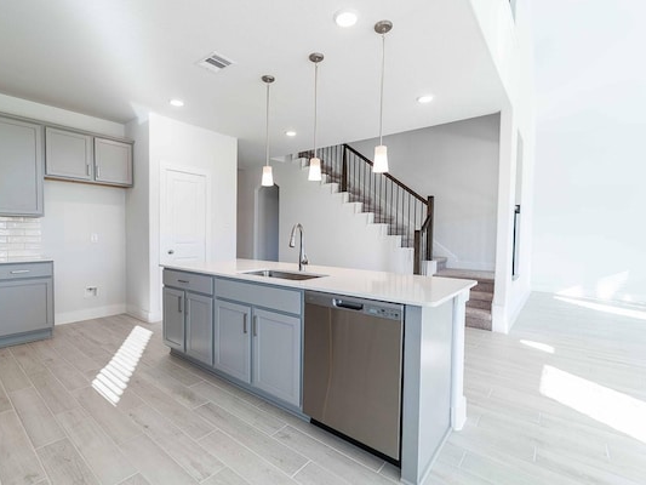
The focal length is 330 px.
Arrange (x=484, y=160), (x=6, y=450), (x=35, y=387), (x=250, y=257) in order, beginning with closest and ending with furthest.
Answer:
(x=6, y=450)
(x=35, y=387)
(x=484, y=160)
(x=250, y=257)

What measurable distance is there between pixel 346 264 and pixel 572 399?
3961mm

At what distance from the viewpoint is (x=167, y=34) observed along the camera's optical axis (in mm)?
2442

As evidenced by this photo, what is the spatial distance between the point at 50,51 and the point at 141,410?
3019mm

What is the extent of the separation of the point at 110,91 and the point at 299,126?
2.37m

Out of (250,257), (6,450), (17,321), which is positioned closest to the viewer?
(6,450)

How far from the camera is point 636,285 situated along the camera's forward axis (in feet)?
21.1

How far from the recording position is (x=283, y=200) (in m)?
6.91

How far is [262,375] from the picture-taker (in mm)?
2257

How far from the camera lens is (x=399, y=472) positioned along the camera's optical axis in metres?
1.71

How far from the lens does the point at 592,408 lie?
8.20 feet

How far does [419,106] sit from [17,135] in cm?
454

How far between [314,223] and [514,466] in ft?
16.7

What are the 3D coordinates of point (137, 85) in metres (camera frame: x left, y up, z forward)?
(1.96, 1.65, 3.29)

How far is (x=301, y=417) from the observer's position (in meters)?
2.13

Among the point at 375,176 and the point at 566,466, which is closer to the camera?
the point at 566,466

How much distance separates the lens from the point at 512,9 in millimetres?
3964

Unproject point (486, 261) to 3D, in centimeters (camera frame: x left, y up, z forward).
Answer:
(-291, -34, 616)

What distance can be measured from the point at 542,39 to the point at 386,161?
6.63m

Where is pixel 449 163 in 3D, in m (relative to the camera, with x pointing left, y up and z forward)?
(-2.38, 1.52, 6.49)

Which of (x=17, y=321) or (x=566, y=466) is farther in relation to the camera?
(x=17, y=321)

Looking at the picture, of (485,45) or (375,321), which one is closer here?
(375,321)

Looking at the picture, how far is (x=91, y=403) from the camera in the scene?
2.19 metres
